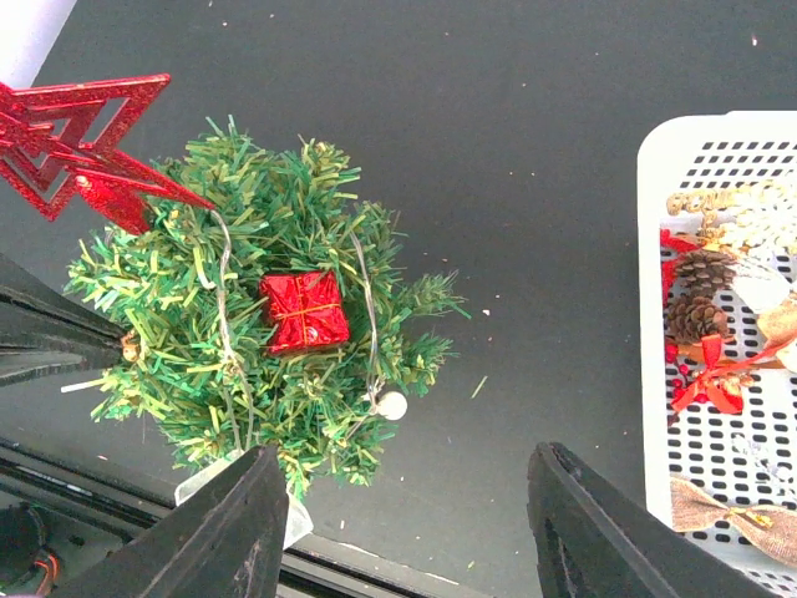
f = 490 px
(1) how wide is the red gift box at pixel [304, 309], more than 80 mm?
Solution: no
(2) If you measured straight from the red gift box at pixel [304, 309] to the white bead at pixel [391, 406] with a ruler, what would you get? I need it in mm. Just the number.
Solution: 85
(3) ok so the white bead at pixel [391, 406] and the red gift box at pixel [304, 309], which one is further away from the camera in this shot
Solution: white bead
